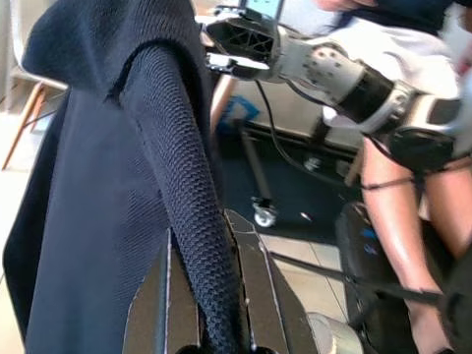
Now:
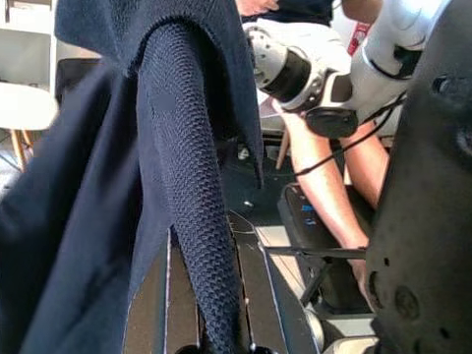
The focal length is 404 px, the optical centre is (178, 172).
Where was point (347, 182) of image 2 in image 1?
[423, 216]
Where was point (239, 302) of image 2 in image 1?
on the gripper
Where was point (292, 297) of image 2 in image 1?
on the gripper
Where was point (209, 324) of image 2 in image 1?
on the gripper
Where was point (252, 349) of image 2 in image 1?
on the gripper
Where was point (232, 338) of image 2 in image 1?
on the gripper
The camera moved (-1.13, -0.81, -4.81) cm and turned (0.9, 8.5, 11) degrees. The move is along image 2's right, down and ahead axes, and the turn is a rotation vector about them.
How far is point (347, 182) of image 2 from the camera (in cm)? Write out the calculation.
Same point in image 1: (423, 216)
Lens distortion: small
With the camera's turn undone = (423, 216) rotated by (-0.9, -8.5, -11) degrees = (352, 180)
Disparity in x = 352 - 347 = 5 px, too small to triangulate
Depth by eye: about 115.9 cm
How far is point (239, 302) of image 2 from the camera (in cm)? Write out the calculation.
Same point in image 1: it moves with the camera, so can't triangulate
Depth by eye: about 7.0 cm
